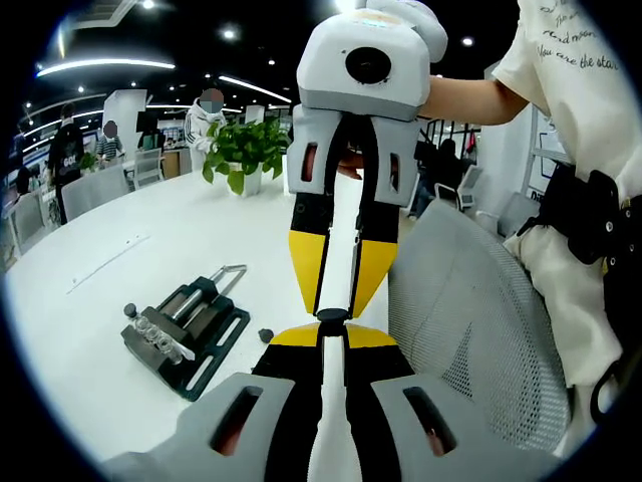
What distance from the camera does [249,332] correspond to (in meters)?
0.24

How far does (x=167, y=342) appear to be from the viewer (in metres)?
0.14

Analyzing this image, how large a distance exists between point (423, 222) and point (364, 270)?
0.33m

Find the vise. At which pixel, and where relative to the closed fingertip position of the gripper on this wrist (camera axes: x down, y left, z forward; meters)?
(186,336), offset (0.053, 0.156, 0.053)

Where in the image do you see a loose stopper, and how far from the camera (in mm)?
[266,334], 229 mm

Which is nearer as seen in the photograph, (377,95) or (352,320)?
(377,95)

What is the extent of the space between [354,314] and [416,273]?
26.3 centimetres

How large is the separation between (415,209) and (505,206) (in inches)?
50.56

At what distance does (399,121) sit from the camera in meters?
0.12

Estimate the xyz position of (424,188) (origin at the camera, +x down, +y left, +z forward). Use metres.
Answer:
(-0.564, -1.222, 2.469)

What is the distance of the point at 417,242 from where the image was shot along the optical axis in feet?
1.26

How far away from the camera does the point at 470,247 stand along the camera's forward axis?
253 mm

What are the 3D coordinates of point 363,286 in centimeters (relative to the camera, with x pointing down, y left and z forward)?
(3.0, -1.9, 11.4)

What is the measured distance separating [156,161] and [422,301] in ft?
10.64

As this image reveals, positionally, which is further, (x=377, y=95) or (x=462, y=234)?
(x=462, y=234)

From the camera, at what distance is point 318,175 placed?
4.70 inches

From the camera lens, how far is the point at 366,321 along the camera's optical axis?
28.2 centimetres

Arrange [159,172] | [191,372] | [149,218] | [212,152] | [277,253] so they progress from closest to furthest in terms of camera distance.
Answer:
[191,372] < [277,253] < [149,218] < [212,152] < [159,172]

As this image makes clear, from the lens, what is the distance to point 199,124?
114.1 centimetres
